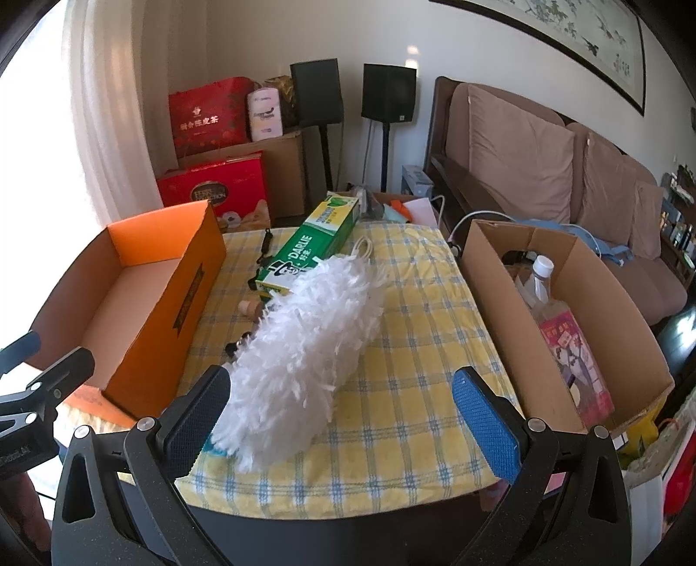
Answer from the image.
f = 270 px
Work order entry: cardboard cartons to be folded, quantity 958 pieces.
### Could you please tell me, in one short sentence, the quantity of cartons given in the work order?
The work order gives a quantity of 958 pieces.

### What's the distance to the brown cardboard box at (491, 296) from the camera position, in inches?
11.7 inches

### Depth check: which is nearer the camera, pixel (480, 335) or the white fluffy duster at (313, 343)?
The white fluffy duster at (313, 343)

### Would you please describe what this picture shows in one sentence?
A gripper reaches over a table with a checked cloth holding a fluffy white object and a green box, with open boxes on either side and a sofa and two black speakers in the background.

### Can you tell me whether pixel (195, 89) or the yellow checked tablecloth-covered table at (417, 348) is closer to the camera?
The yellow checked tablecloth-covered table at (417, 348)

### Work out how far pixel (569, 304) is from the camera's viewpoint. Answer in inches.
14.6 inches

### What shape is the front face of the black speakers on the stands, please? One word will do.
Rectangular

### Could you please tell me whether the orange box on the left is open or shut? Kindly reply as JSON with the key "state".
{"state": "open"}

